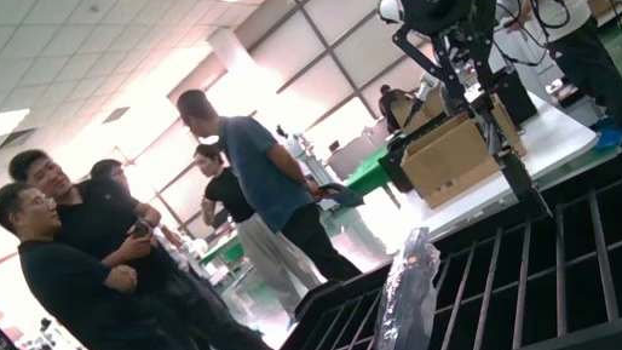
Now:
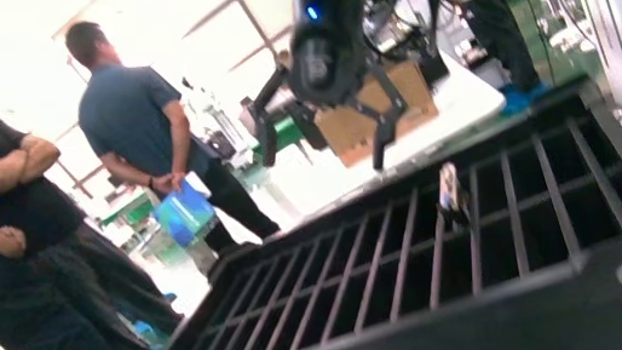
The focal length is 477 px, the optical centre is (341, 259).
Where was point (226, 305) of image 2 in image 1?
[312, 342]
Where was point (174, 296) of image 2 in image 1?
[261, 332]
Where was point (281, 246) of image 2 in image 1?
[365, 285]
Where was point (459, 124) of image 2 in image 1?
[549, 162]
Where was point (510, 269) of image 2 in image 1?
[598, 315]
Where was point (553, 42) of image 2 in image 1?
out of view
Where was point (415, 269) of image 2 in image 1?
[497, 310]
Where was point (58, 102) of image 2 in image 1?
[169, 153]
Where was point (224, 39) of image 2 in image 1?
[316, 90]
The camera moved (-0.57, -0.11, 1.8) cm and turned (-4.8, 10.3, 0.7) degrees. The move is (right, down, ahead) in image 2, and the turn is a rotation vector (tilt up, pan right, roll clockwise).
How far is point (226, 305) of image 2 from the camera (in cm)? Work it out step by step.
Match in image 1: (312, 342)
Lens distortion: small
Without the rotation = (312, 342) rotated by (4.8, -10.3, -0.7) degrees = (226, 304)
Shift in y = 304 − 305 = -1 px, too small to triangulate
Depth ≈ 68.6 cm
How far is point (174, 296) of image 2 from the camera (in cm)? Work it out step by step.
Match in image 1: (261, 332)
Lens distortion: small
Without the rotation = (261, 332) rotated by (4.8, -10.3, -0.7) degrees = (171, 295)
Shift in x = 171 − 174 = -3 px, too small to triangulate
Depth ≈ 366.7 cm
